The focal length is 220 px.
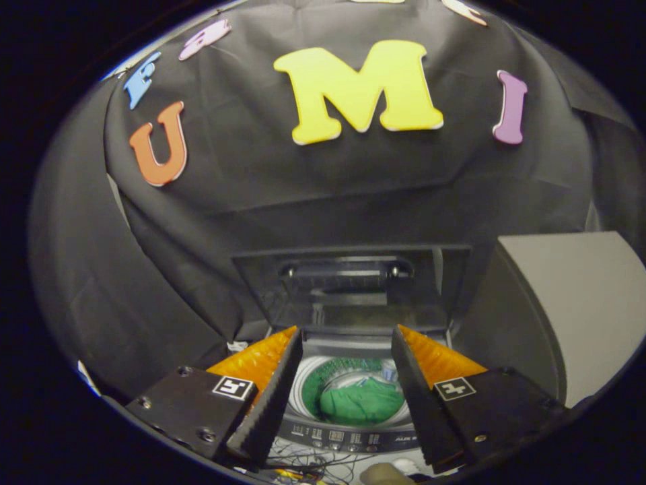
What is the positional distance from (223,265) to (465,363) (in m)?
0.765

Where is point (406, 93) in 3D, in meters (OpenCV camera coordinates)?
(0.163, -0.373, 0.333)

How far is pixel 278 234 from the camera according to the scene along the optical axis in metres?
0.612

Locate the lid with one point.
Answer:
[352, 286]

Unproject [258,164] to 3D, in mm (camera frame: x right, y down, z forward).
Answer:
(-166, -220, 489)

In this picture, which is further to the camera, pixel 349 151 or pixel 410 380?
pixel 349 151

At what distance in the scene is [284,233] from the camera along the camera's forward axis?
606 mm

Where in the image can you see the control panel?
(346, 438)

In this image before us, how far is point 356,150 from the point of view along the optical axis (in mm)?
440

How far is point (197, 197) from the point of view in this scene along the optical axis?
56.2cm

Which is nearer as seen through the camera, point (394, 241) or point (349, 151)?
point (349, 151)

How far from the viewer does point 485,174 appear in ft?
1.376

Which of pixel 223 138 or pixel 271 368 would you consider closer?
pixel 271 368

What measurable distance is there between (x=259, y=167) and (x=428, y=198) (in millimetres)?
432

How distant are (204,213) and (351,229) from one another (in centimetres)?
45.0

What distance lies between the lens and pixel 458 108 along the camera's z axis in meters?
0.329

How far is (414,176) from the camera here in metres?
0.459

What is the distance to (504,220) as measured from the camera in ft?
1.585

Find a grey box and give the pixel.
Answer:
(581, 303)

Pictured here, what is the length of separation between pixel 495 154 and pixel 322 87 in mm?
466
